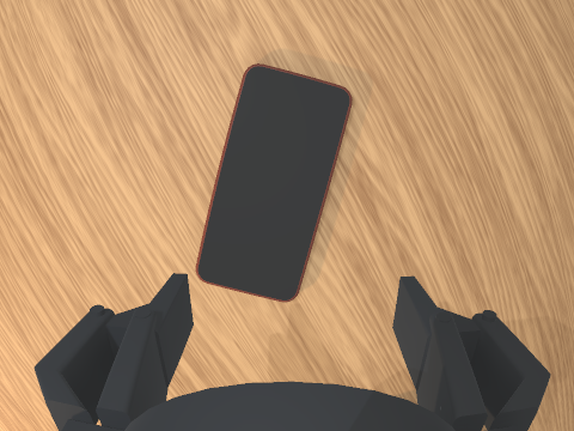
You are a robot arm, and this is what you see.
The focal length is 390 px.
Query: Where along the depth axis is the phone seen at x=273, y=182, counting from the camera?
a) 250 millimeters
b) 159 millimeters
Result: a) 250 millimeters
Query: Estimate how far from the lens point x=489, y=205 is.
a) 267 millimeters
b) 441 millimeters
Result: a) 267 millimeters
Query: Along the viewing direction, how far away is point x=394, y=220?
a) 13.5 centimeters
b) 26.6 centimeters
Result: b) 26.6 centimeters
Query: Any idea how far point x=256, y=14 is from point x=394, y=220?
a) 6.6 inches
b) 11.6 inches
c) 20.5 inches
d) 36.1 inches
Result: a) 6.6 inches
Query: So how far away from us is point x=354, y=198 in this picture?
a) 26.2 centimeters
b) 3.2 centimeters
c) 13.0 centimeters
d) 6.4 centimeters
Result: a) 26.2 centimeters
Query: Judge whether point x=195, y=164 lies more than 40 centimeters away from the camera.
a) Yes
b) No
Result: b) No
